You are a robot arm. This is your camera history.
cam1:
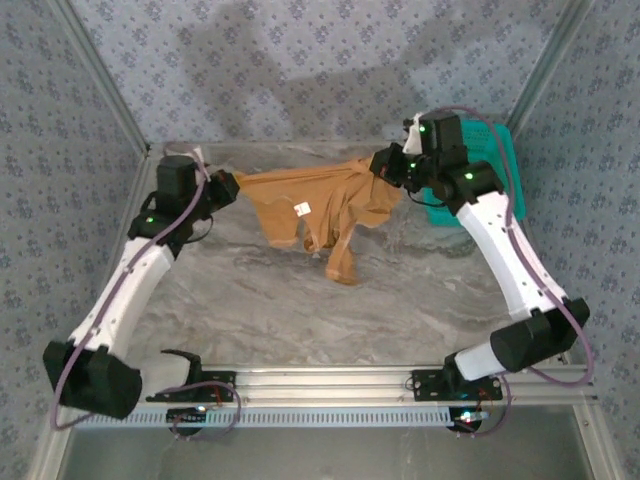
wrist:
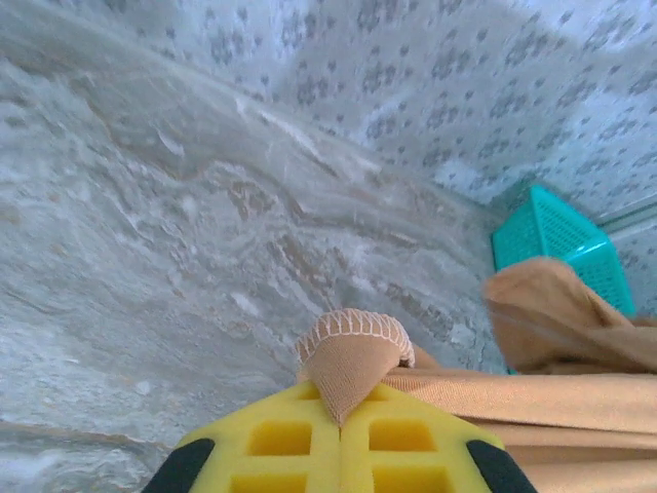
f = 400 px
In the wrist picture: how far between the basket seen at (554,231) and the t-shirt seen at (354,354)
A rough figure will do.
Straight line: 0.75 m.
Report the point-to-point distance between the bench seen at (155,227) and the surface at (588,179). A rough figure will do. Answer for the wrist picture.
0.69 m
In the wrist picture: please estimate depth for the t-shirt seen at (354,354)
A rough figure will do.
Somewhere near 0.09 m.
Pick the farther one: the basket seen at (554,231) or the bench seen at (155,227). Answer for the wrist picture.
The basket.
